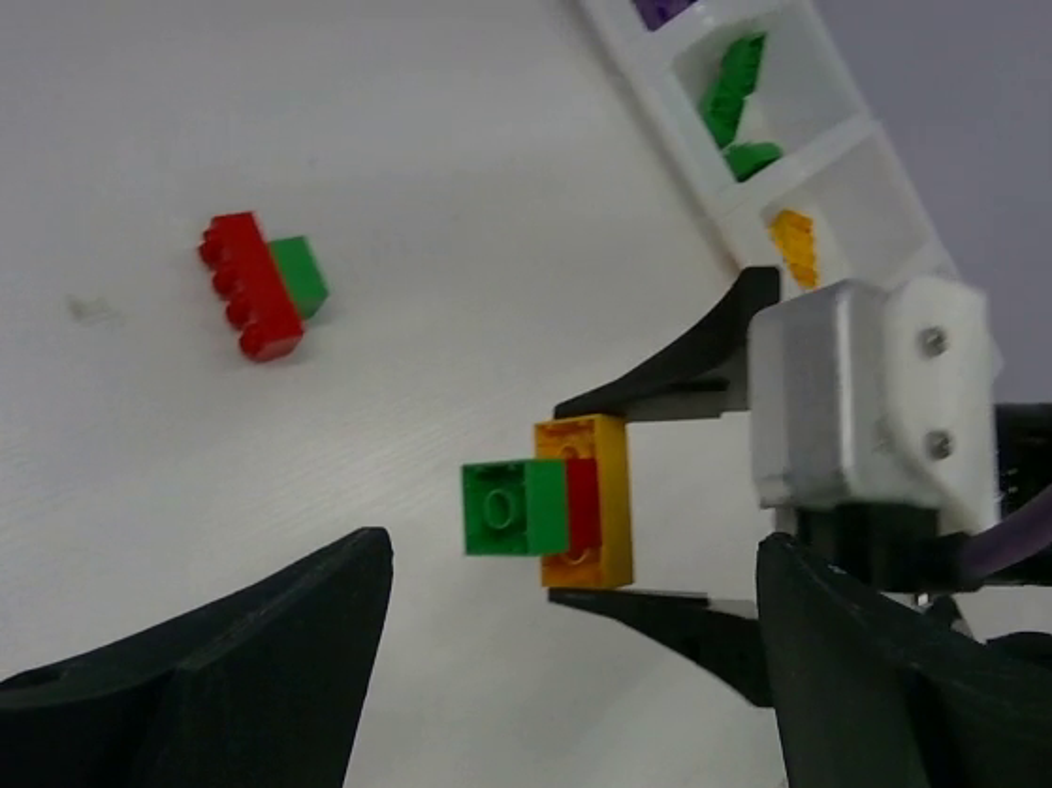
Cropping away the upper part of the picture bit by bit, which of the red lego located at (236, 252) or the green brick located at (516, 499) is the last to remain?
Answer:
the green brick
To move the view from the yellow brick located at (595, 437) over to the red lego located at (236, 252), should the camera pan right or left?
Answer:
left
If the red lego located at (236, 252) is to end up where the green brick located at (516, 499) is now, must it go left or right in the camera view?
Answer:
right
